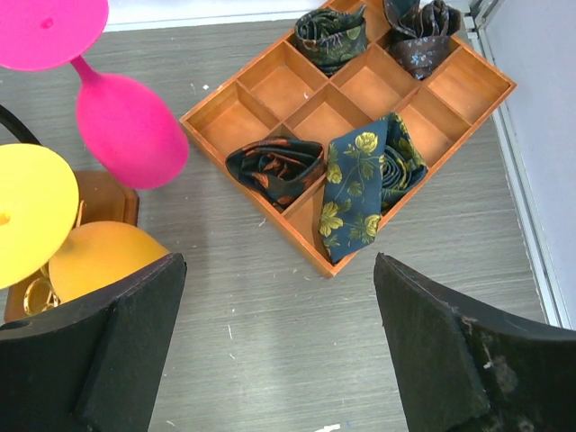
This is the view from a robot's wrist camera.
how far is the point at (451, 158) from the orange wooden compartment tray at (286, 89) in real life
Answer in inches. No need to be exact.
10 inches

Can you tell how far the orange wooden compartment tray at (286, 89) is from the camera (inches)? No need to be exact.
19 inches

Which one's further back, the point at (451, 158) or the point at (158, 299)?
The point at (451, 158)

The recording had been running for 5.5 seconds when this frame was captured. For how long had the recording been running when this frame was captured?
5.5 seconds

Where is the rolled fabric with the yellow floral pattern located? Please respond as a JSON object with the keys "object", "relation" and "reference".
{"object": "rolled fabric with yellow floral pattern", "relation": "in", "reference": "compartment tray"}

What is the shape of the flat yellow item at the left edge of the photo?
Round, like a disc

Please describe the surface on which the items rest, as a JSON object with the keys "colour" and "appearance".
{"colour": "grey", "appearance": "wood-grain"}

